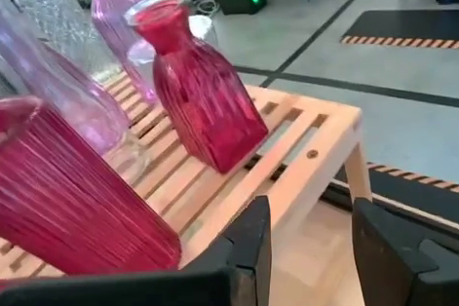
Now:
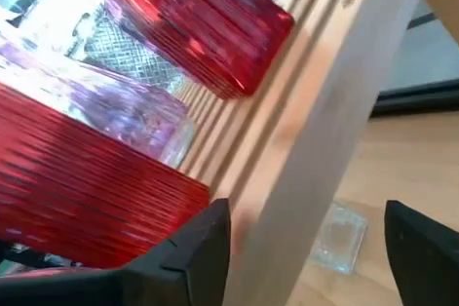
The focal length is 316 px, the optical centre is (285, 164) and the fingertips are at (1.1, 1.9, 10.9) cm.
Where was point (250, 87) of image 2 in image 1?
[224, 170]
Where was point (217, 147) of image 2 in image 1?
[185, 203]
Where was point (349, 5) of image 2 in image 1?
[311, 158]
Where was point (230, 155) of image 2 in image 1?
[197, 214]
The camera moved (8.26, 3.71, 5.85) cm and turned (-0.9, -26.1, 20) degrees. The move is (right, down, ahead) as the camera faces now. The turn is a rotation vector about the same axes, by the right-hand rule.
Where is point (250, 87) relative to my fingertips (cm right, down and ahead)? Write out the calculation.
Same point in image 1: (224, 170)
Lens distortion: small
With the camera's turn undone = (224, 170) rotated by (0.9, 26.1, -20) degrees = (373, 160)
Disparity in x = 373 - 250 = 123 px
Pixels from centre = 373 - 285 = 88 px
Depth = (focal length * move right - pixels from centre * move ahead) / disparity = (316 * 8.26 - 88 * 5.85) / 123 = (2610.16 - 514.8) / 123 = 2095.36 / 123 = 17.0 cm
Right of the camera = (x - centre x) * depth / focal length = (250 - 285) * 17.0 / 316 = -1.9 cm
Down from the camera = (y - centre y) * depth / focal length = (87 - 164) * 17.0 / 316 = -4.1 cm
From the fingertips = (right, down, depth) - fingertips = (-1.9, -4.1, 17.0) - (1.1, 1.9, 10.9) = (-3.0, -6.0, 6.1) cm
Between the fingers? no
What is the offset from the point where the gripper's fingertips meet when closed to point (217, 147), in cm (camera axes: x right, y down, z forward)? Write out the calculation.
Same point in image 1: (185, 203)
Lens distortion: small
With the camera's turn undone = (185, 203) rotated by (0.9, 26.1, -20) degrees = (348, 203)
Disparity in x = 348 - 217 = 131 px
Pixels from centre = 348 - 285 = 63 px
Depth = (focal length * move right - pixels from centre * move ahead) / disparity = (316 * 8.26 - 63 * 5.85) / 131 = (2610.16 - 368.55) / 131 = 2241.61 / 131 = 17.1 cm
Right of the camera = (x - centre x) * depth / focal length = (217 - 285) * 17.1 / 316 = -3.7 cm
Down from the camera = (y - centre y) * depth / focal length = (147 - 164) * 17.1 / 316 = -0.9 cm
From the fingertips = (right, down, depth) - fingertips = (-3.7, -0.9, 17.1) - (1.1, 1.9, 10.9) = (-4.8, -2.8, 6.2) cm
Between the fingers? no
